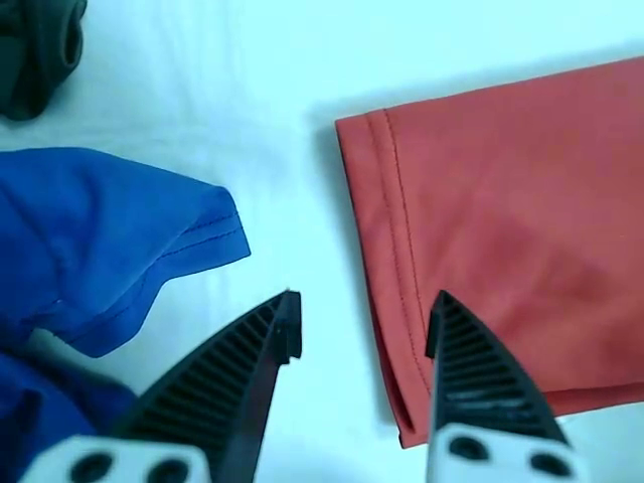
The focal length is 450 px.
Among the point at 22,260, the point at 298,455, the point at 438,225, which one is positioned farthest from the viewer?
the point at 298,455

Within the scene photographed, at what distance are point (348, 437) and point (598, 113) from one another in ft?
0.581

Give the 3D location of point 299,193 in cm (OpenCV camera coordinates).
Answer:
(-0.9, -1.9, 18.2)

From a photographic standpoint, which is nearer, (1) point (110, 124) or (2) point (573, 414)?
(1) point (110, 124)

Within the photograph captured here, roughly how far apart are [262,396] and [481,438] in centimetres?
4.9

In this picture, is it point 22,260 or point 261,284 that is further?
point 261,284

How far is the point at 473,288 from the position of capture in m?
0.193

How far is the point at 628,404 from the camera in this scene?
20.9 cm

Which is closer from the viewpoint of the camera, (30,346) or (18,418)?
(18,418)

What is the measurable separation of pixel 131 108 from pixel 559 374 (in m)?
0.211

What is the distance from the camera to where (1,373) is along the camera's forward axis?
0.161m

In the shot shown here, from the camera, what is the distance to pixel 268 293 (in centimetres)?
19.7

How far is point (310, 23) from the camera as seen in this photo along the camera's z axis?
160 mm

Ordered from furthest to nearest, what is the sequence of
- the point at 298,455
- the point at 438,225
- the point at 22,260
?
the point at 298,455 → the point at 438,225 → the point at 22,260

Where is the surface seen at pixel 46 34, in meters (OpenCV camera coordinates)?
(-0.082, -0.061, 0.135)

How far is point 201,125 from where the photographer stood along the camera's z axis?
173 mm

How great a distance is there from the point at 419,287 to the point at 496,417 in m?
0.111

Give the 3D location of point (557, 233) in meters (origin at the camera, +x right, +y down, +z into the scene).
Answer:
(0.095, -0.003, 0.184)

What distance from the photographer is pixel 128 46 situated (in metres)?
0.164

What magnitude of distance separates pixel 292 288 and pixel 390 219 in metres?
0.052

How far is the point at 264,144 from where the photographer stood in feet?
0.574

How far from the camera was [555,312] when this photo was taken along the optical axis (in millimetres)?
196

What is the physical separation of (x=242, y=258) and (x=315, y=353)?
0.058 meters
